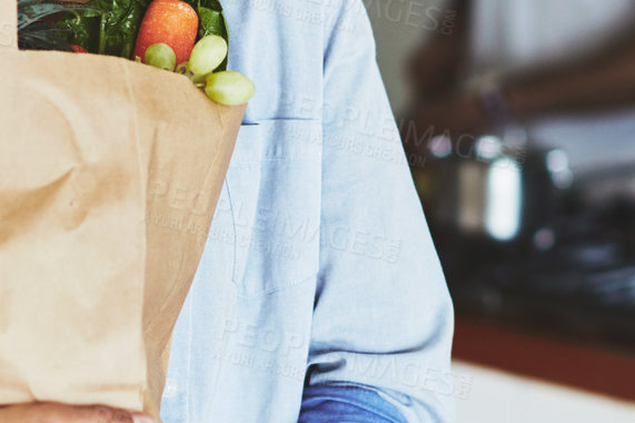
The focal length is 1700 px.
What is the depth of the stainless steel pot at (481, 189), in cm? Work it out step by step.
Endpoints: (412, 158), (567, 189)
True size ~ 21.5 cm
Size in pixels = sqrt((567 - 412)**2 + (189 - 158)**2) = 158 px
Depth = focal length * true size / size in pixels = 1700 * 21.5 / 158 = 231.3 cm
